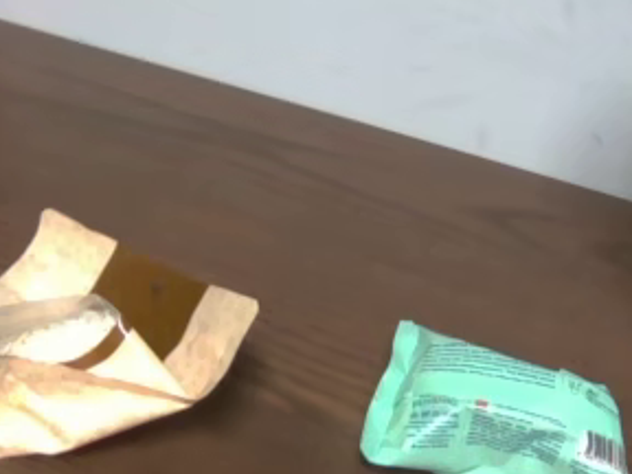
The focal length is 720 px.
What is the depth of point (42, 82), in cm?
57.4
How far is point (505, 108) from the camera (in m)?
0.592
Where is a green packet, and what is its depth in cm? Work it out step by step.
Position in the image: (488, 420)
Opposite edges: (378, 389), (624, 453)
Apparent size = sqrt((624 - 378)^2 + (453 - 389)^2) = 254 px
Real size ≈ 10.9 cm
Depth = focal length * real size / apparent size = 720 * 10.9 / 254 = 30.9 cm
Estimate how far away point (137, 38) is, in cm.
64.7
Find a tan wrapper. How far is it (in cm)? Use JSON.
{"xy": [69, 367], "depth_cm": 27.5}
